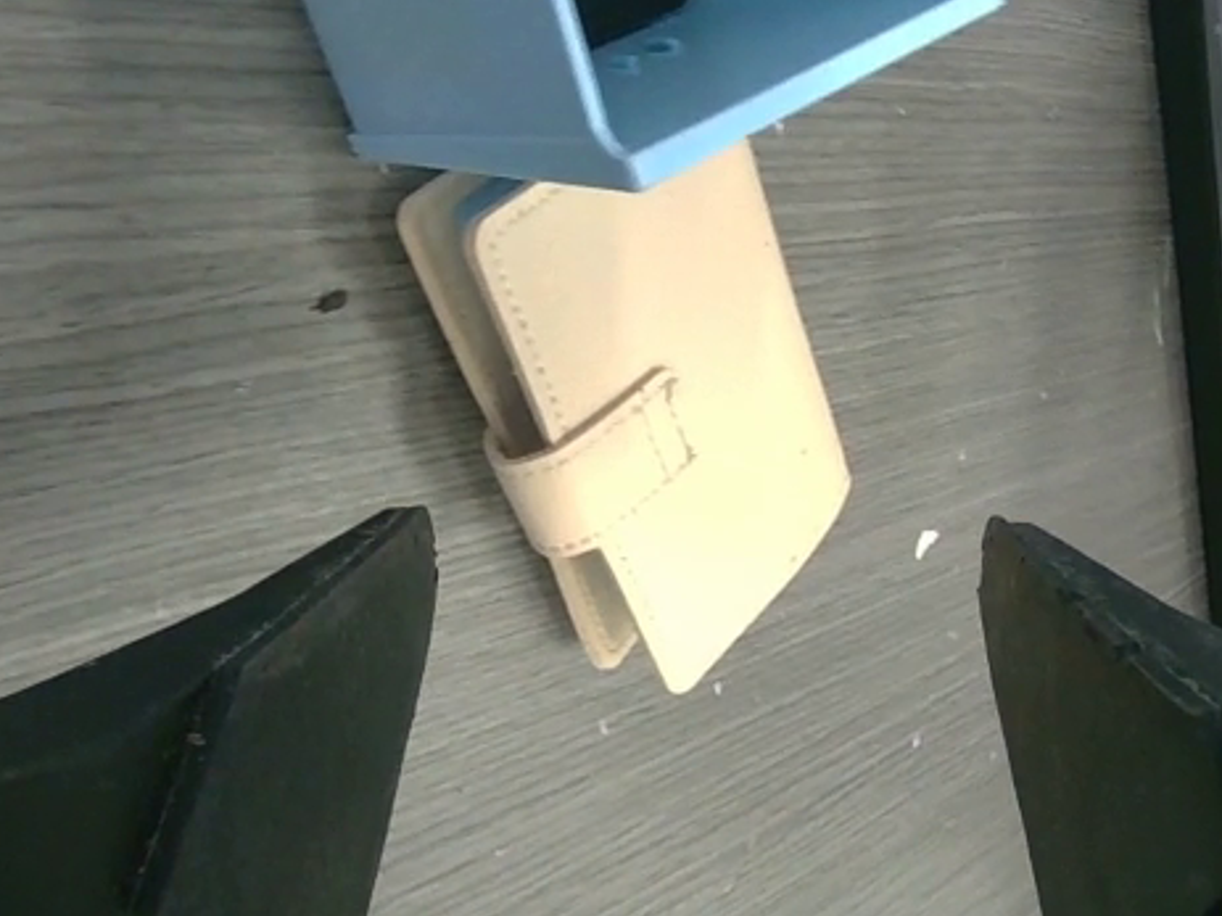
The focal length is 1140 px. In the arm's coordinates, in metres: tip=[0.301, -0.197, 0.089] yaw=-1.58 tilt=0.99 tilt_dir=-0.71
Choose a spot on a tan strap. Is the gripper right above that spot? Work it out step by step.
Tan strap: pixel (579, 487)
Spot straight below the gripper: (405, 440)
Gap right in the picture ≈ 0.018 m
Gap up in the picture ≈ -0.007 m
Picture right, in the arm's axes = (cos(yaw), sin(yaw)) = (cos(-1.58), sin(-1.58)) = (-0.009, -1.000)
Picture up, in the arm's axes = (-sin(yaw), cos(yaw)) = (1.000, -0.009)
Move = gap right × picture right + gap up × picture up = 0.018 × (-0.009, -1.000) + (-0.007) × (1.000, -0.009) = (-0.007, -0.018) m
Goal = tip + move = (0.301, -0.197) + (-0.007, -0.018) = (0.294, -0.215) m
Length of the move = √((-0.007)² + (-0.018)²) = 0.019 m
Lined up (within 0.02 m)? 0.019 < 0.02, so yes
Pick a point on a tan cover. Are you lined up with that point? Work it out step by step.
Tan cover: pixel (611, 296)
Spot straight below the gripper: (405, 440)
Gap right in the picture ≈ 0.025 m
Gap up in the picture ≈ 0.026 m
Picture right, in the arm's axes = (cos(yaw), sin(yaw)) = (cos(-1.58), sin(-1.58)) = (-0.009, -1.000)
Picture up, in the arm's axes = (-sin(yaw), cos(yaw)) = (1.000, -0.009)
Move = gap right × picture right + gap up × picture up = 0.025 × (-0.009, -1.000) + 0.026 × (1.000, -0.009) = (0.026, -0.025) m
Goal = tip + move = (0.301, -0.197) + (0.026, -0.025) = (0.327, -0.222) m
Length of the move = √(0.026² + (-0.025)²) = 0.036 m
Lined up (within 0.02 m)? 0.036 ≥ 0.02, so no
